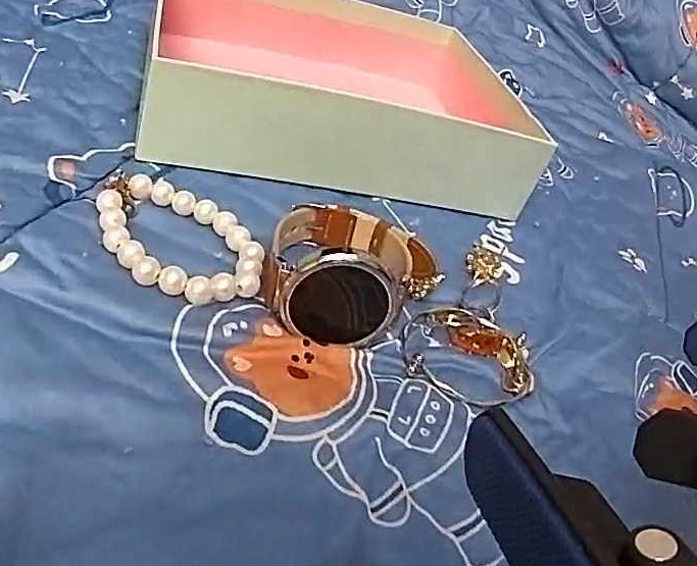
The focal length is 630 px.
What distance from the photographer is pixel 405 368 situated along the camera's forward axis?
0.719 feet

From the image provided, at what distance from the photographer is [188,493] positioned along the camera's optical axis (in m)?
0.150

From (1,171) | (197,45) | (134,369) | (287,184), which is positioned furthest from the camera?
(197,45)

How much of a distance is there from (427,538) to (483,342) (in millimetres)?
99

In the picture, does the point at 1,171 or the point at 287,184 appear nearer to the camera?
the point at 1,171

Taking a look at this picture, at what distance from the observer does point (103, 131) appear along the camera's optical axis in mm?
258

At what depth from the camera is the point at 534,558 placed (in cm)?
9.2

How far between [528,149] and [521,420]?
0.138m

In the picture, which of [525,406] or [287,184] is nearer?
[525,406]

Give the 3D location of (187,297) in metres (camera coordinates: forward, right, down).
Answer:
(0.201, -0.053, 0.005)

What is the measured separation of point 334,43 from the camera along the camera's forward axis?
38.8 centimetres

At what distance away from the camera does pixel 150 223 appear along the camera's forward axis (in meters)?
0.227

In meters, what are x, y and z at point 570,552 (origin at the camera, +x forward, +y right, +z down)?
(0.081, 0.034, 0.039)

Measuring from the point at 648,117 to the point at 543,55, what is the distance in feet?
0.475

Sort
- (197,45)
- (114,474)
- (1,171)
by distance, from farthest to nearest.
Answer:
(197,45) > (1,171) > (114,474)

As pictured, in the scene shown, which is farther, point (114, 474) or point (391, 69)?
point (391, 69)

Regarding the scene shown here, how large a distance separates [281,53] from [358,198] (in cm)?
15.0

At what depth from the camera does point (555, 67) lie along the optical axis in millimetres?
533

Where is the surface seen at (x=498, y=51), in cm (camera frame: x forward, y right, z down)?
(51.2, 13.8, -19.8)

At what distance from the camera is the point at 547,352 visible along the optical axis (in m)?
0.260

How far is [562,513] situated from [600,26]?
0.603 metres

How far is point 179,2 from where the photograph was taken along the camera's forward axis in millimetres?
344

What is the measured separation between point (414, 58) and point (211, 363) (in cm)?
29.8
